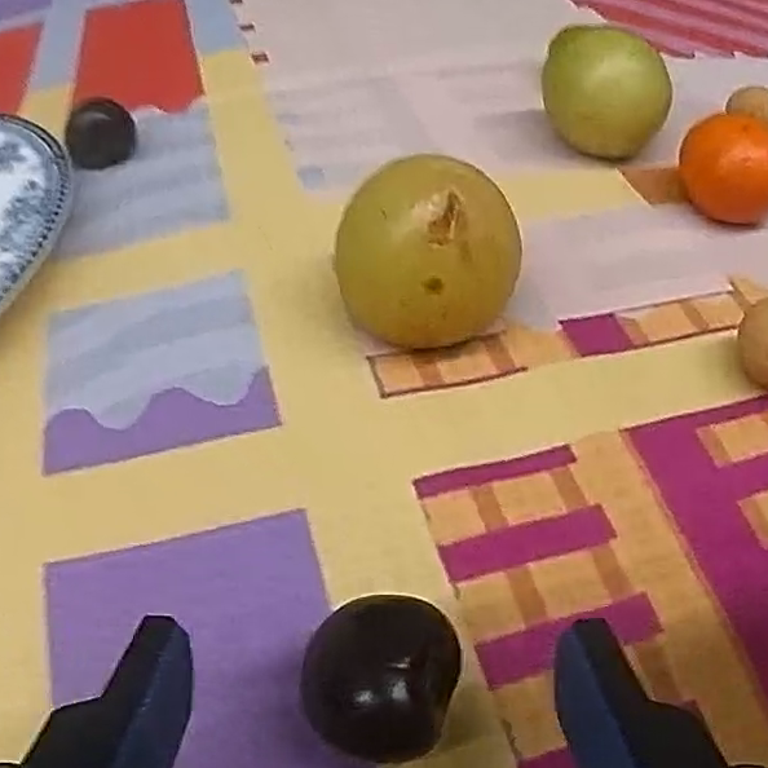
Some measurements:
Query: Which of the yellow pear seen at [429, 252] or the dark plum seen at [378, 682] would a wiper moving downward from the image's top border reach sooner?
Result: the yellow pear
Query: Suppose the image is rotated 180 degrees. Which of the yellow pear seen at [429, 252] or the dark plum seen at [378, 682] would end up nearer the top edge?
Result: the dark plum
